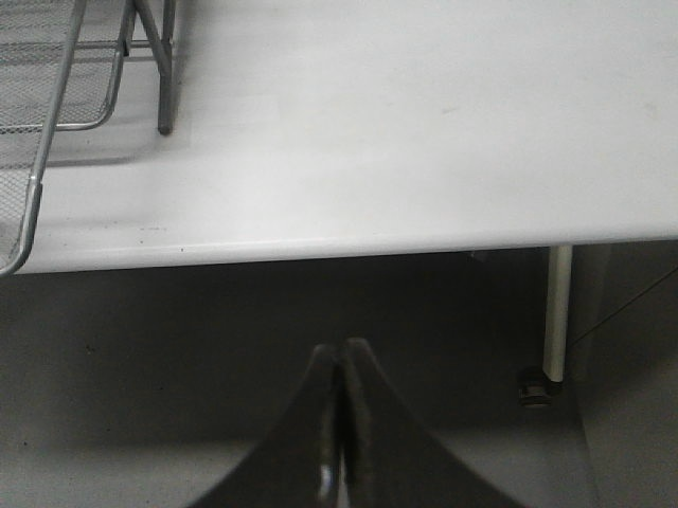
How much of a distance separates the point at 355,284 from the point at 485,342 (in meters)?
0.309

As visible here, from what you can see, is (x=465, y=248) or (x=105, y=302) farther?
(x=105, y=302)

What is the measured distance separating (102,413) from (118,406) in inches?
1.35

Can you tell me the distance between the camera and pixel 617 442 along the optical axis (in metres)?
0.840

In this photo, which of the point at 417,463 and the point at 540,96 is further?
the point at 540,96

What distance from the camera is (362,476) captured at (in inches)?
2.63

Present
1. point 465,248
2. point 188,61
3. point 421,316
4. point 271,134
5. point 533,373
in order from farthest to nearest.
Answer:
point 421,316
point 533,373
point 188,61
point 271,134
point 465,248

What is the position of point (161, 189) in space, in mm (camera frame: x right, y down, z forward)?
(-141, -42, 423)

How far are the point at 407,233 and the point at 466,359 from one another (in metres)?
0.786

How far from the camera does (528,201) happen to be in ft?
1.350

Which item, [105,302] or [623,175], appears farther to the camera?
[105,302]

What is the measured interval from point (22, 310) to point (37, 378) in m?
0.172

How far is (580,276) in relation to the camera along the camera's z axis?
870 millimetres

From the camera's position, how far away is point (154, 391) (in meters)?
1.124

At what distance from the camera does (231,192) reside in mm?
421

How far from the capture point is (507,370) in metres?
1.096

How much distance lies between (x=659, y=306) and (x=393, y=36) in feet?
1.525

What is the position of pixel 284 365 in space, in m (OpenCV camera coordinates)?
(-0.111, 0.268, 1.129)

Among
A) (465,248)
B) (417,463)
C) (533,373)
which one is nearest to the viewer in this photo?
(417,463)

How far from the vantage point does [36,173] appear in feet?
0.940

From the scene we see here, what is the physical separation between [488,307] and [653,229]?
77.7 centimetres

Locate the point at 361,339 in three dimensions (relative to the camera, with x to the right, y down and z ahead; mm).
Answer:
(57, 213, 1141)

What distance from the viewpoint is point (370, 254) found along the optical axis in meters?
0.405
